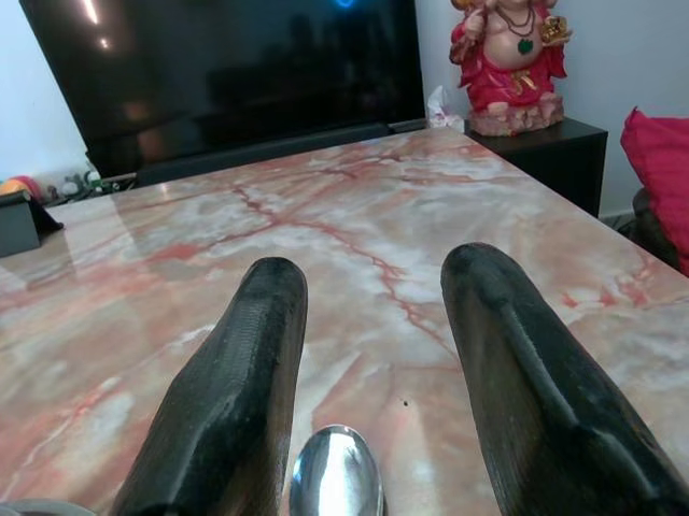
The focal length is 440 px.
**Question:** please estimate depth for the steel spoon at <335, 473>
Report lengths in centimetres. Digits only.
**Answer:** 17.8

**Question:** Estimate the distance between the camera and the spot at <490, 74>. Report lengths in centimetres. Digits only.
**Answer:** 117.1

**Question:** What's the z-distance of the spot at <449, 231> from the camera in centimetres? Digits only.
**Answer:** 39.8

**Question:** Depth of the spot at <87, 370> from the viewer in centimetres? Digits only.
**Answer:** 31.1

